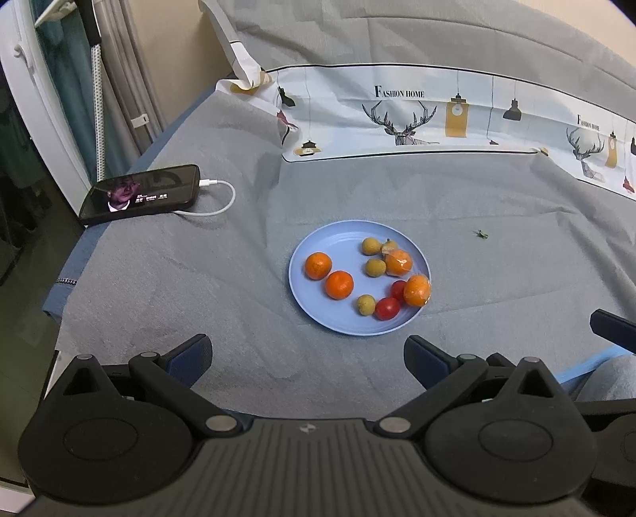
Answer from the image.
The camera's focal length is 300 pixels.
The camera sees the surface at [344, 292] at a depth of 0.385 m.
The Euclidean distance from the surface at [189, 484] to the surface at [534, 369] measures 0.103 m.
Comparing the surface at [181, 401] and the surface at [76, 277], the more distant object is the surface at [76, 277].
